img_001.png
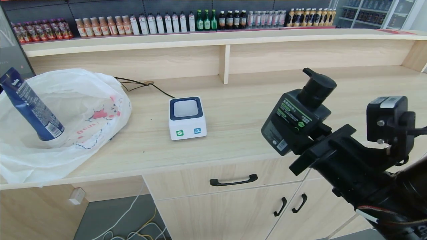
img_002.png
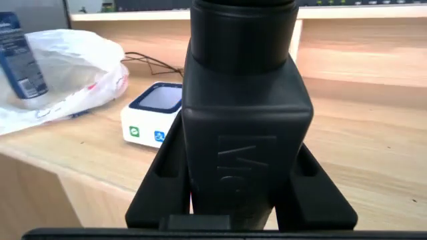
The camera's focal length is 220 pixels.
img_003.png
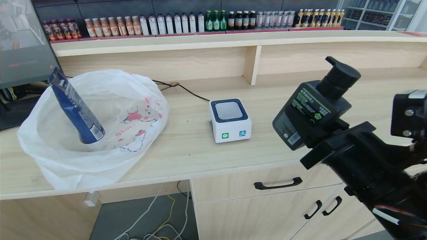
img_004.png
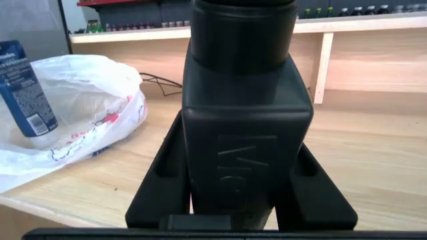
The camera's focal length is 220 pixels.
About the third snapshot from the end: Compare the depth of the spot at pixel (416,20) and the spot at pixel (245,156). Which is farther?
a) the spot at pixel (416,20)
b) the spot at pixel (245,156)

a) the spot at pixel (416,20)

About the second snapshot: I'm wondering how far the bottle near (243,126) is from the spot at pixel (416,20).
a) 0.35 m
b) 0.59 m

b) 0.59 m

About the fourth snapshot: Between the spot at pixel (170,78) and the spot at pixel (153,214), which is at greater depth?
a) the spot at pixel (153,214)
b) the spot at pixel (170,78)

b) the spot at pixel (170,78)

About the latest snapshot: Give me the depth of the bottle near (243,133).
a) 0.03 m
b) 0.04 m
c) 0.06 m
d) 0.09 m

c) 0.06 m

